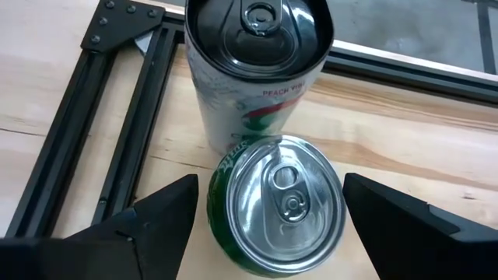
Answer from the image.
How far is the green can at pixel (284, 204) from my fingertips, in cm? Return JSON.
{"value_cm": 1.6}
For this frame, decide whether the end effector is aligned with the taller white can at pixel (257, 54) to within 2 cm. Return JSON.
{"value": false}
